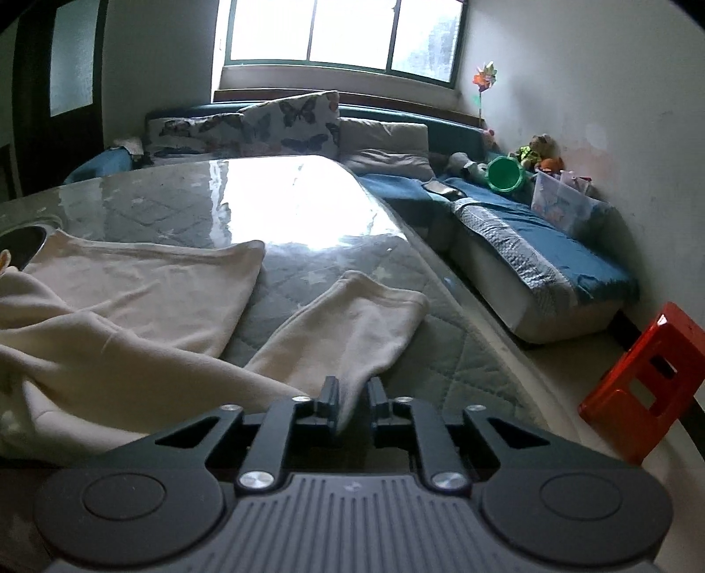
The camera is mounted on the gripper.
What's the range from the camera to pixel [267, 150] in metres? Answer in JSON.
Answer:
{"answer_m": 1.64}
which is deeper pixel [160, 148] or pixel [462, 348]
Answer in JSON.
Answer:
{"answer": "pixel [160, 148]"}
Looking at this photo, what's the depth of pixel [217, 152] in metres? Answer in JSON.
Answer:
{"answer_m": 1.56}
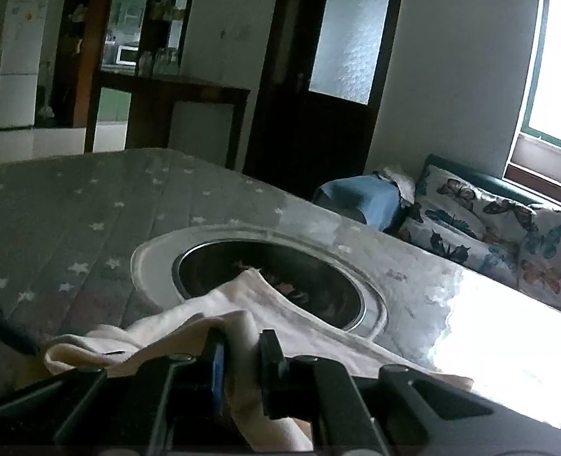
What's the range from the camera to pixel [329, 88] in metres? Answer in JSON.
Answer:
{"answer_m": 2.84}
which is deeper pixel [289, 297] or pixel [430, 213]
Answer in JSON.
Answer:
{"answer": "pixel [430, 213]"}
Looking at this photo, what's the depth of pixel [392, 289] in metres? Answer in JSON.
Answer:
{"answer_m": 0.57}
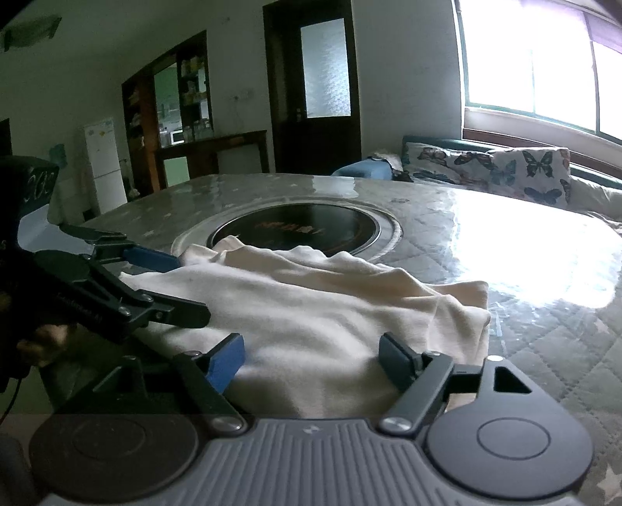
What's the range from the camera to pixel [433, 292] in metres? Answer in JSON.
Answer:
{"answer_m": 0.20}
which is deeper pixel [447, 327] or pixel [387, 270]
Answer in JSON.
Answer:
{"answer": "pixel [387, 270]"}
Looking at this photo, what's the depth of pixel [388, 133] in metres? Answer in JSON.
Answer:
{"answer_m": 1.98}
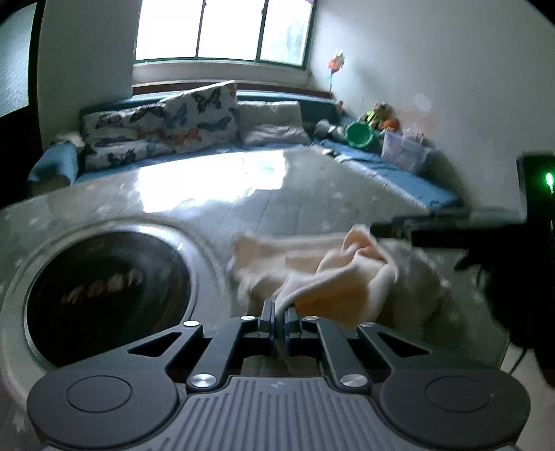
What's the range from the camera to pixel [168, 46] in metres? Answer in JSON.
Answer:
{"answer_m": 1.84}
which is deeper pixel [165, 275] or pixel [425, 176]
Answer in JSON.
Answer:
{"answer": "pixel [425, 176]"}
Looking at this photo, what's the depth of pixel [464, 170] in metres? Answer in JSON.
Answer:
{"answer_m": 1.58}
